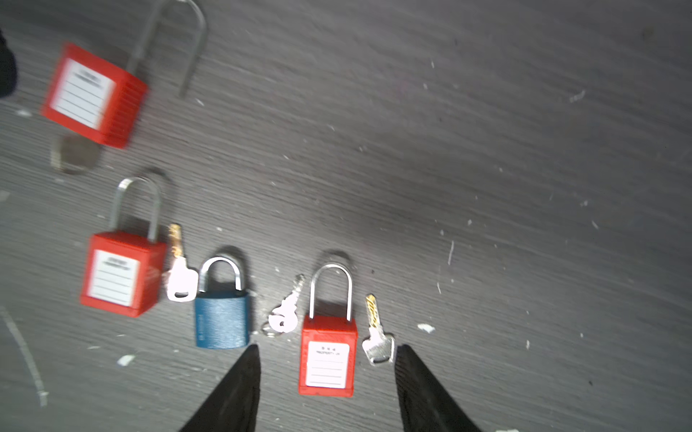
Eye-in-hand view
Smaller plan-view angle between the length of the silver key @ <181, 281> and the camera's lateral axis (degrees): 87 degrees
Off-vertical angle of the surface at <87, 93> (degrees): 88 degrees
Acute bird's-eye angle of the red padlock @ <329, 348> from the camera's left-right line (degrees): 86 degrees
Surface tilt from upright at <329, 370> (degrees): 90 degrees
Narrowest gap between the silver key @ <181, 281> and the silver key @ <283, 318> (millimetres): 56 mm
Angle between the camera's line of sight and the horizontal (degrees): 83 degrees
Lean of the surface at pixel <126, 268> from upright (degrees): 89 degrees
